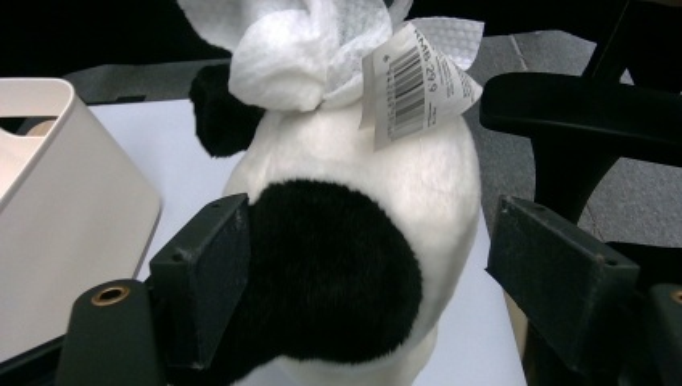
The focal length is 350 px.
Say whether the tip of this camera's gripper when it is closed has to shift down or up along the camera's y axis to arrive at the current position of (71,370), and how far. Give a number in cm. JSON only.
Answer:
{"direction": "down", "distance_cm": 1.7}

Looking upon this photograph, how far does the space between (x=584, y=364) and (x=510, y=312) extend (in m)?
0.247

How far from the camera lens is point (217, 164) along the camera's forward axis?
0.396 metres

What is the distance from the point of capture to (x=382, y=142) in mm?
119

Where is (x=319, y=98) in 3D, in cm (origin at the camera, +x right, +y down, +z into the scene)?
(-0.8, -3.3, 12.3)

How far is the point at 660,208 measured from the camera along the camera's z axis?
1045 mm

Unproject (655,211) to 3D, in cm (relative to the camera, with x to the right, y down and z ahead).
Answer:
(94.4, 5.5, 104.1)

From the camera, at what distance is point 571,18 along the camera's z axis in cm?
127.6

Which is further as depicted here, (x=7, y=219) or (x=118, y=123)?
(x=118, y=123)

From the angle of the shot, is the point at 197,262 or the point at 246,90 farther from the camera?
the point at 246,90

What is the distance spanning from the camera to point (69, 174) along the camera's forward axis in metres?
0.248

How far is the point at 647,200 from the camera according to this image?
1063 mm

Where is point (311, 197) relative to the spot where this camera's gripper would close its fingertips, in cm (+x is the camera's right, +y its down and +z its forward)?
(-2.0, -0.6, 0.6)

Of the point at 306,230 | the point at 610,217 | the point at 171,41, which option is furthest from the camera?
the point at 171,41

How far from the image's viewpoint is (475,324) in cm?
27.5

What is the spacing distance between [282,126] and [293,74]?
0.067ft

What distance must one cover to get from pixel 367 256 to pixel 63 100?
0.299m

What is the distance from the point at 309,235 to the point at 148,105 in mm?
448

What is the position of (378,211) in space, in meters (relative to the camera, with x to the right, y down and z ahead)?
(0.013, 0.006, 0.118)

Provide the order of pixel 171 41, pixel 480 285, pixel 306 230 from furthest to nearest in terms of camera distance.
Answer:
pixel 171 41 > pixel 480 285 > pixel 306 230

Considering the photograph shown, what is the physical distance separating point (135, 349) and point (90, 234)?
0.271 meters

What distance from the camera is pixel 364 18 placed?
0.120 m

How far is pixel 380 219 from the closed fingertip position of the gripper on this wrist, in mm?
5

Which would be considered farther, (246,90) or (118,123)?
(118,123)

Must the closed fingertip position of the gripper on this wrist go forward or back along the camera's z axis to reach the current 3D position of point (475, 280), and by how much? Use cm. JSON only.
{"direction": "forward", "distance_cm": 18.0}

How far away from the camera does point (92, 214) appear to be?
27.1 centimetres

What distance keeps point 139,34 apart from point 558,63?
1642mm
